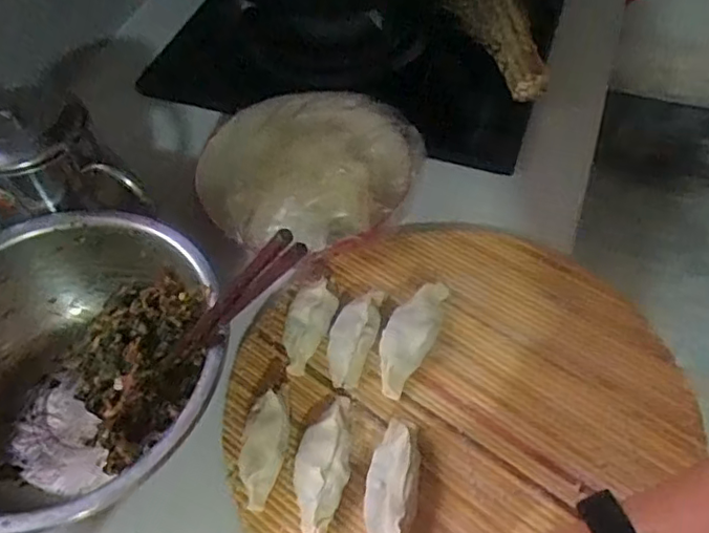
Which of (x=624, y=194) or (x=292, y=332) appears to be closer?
(x=292, y=332)

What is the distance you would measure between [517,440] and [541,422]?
0.023 m

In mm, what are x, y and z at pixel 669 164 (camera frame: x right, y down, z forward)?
(734, -238, 1493)

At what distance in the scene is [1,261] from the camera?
1.628 feet

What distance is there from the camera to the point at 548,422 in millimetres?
472

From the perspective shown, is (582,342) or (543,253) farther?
(543,253)

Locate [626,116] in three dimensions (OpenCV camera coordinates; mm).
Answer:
(610, -335, 1436)

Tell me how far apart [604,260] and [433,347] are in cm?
111.6

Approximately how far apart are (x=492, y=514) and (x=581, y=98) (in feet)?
3.954

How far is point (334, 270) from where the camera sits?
0.554 metres

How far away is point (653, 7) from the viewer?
1.209 metres

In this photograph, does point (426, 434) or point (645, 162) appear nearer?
point (426, 434)

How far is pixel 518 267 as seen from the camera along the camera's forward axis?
0.551 meters

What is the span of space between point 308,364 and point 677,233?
1.316 metres

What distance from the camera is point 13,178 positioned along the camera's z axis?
490 millimetres

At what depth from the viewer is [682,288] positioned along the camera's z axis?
1444mm

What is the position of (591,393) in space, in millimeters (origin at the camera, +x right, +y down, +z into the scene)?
(178, 96, 483)

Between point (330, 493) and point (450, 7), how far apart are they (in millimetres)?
539

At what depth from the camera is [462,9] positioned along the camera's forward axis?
714 millimetres

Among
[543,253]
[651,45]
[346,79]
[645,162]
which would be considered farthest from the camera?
[645,162]

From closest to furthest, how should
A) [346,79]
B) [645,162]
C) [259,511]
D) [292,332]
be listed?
1. [259,511]
2. [292,332]
3. [346,79]
4. [645,162]

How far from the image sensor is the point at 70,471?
47.7 cm

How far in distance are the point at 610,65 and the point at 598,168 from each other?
259 millimetres
